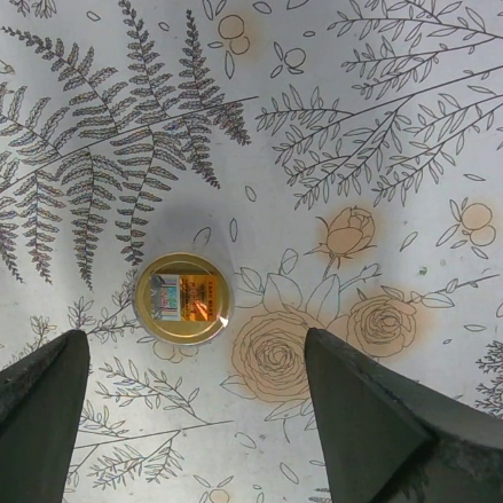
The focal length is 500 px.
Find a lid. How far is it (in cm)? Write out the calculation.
Location: (181, 300)
Edges: (134, 298), (230, 298)
Span in the image = 230 - 134 = 96 px
True span ≈ 3.7 cm
Distance = focal length · true span / span in the image = 500 · 3.7 / 96 = 19.3 cm
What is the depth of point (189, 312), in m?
0.19
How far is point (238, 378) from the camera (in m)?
0.21
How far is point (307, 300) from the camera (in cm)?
19.5
